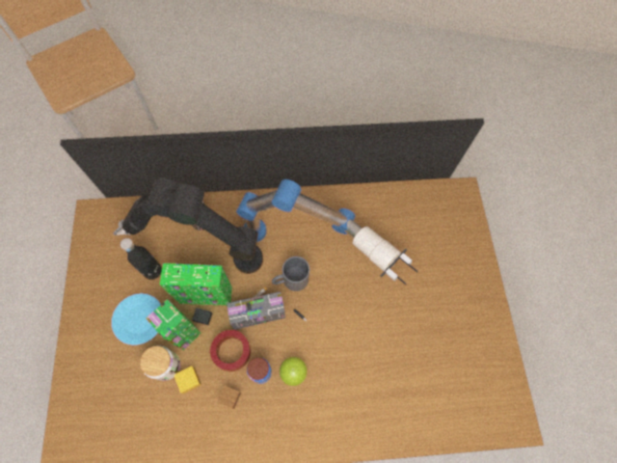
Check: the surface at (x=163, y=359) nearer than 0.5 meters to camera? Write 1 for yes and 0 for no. 0
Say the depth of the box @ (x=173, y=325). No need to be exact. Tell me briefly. About 1.1 meters.
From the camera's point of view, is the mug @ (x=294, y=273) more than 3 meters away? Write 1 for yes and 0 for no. 0
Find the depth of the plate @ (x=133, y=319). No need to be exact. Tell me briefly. Depth: 1.3 meters.
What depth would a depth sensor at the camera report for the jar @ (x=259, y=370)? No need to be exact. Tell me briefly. Roughly 1.2 meters from the viewpoint.
